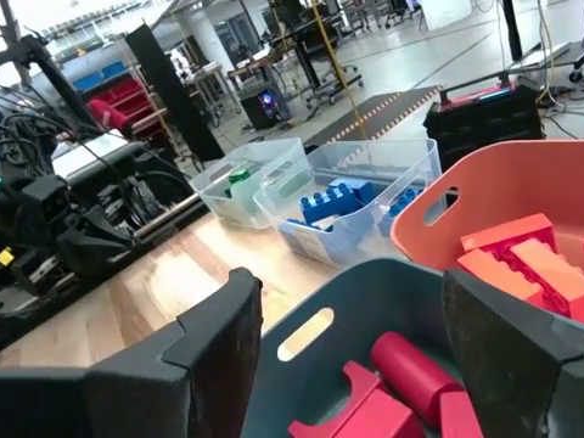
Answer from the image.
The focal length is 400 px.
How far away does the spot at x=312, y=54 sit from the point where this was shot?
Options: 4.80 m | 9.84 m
4.80 m
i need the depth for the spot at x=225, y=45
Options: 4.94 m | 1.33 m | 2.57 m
4.94 m
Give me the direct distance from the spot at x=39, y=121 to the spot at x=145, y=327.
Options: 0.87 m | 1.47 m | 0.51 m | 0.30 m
0.51 m
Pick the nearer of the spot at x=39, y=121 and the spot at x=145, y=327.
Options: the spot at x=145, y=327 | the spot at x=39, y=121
the spot at x=145, y=327
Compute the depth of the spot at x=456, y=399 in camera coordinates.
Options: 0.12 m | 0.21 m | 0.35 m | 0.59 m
0.21 m
